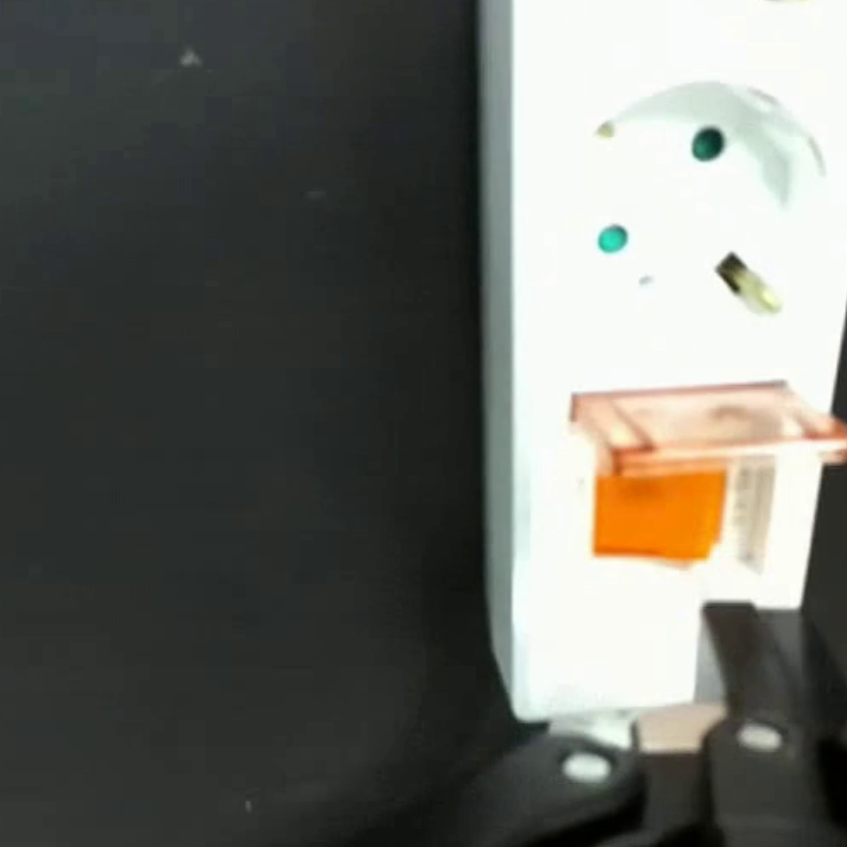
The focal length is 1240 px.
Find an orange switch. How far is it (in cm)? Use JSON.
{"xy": [661, 512], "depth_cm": 18.7}
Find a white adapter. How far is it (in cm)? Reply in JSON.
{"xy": [729, 227], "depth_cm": 17.7}
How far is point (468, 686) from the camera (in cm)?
25.3
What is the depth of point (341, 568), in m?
0.233
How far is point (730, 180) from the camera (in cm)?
17.5
